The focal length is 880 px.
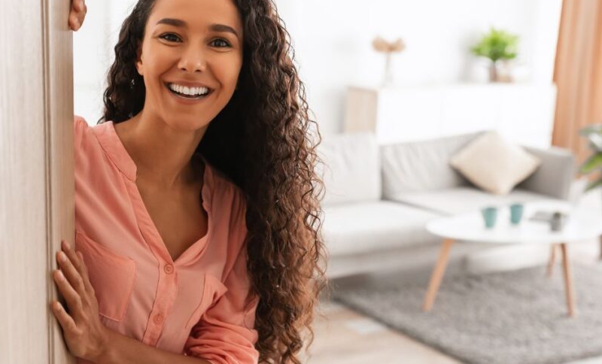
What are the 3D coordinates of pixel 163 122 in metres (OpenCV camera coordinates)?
(-0.21, -0.09, 1.35)

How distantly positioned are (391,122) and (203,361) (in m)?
5.13

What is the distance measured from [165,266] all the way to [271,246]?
0.63 ft

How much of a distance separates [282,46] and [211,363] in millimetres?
516

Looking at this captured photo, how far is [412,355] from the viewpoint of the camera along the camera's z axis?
3.80 metres

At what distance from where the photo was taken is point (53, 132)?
3.09 ft

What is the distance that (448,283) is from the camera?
4.73 metres

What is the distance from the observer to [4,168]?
0.75m

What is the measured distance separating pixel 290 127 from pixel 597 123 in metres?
6.43

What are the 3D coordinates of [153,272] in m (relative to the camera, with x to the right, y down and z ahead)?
(-0.22, 0.14, 1.32)

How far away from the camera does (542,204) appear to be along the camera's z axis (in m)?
4.94

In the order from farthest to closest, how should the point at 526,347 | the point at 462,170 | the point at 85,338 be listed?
the point at 462,170, the point at 526,347, the point at 85,338

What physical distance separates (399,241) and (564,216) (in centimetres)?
86

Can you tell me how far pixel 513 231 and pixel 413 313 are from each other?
625 millimetres

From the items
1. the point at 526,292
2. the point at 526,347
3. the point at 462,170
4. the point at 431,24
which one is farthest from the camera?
the point at 431,24

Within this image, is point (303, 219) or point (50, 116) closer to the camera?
point (50, 116)

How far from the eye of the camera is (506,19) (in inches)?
293

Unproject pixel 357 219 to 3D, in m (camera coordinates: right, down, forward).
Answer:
(0.29, 0.19, 4.49)

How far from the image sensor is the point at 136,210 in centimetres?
132

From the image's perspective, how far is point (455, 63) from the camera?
23.5ft

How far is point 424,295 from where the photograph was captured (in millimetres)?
4508

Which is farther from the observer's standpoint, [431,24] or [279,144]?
[431,24]

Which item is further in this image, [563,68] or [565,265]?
[563,68]
